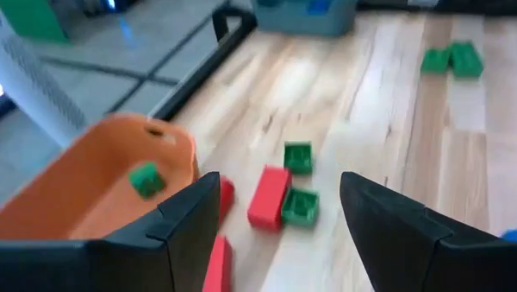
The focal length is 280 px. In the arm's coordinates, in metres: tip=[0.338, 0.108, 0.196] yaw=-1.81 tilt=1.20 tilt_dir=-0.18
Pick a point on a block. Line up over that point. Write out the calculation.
Block: pixel (275, 180)
Where the gripper would land: below the picture
Error right in the picture: about -0.011 m
Error up in the picture: about 0.122 m
Picture right, in the arm's axes = (cos(yaw), sin(yaw)) = (cos(-1.81), sin(-1.81)) = (-0.237, -0.972)
Picture up, in the arm's axes = (-sin(yaw), cos(yaw)) = (0.972, -0.237)
Move = error right * picture right + error up * picture up = -0.011 * (-0.237, -0.972) + 0.122 * (0.972, -0.237) = (0.121, -0.018) m
New position = tip + move = (0.338, 0.108) + (0.121, -0.018) = (0.459, 0.090) m
Distance to move = sqrt(0.121^2 + (-0.018)^2) = 0.122 m
Already lined up (within 0.02 m)? 0.122 >= 0.02, so no
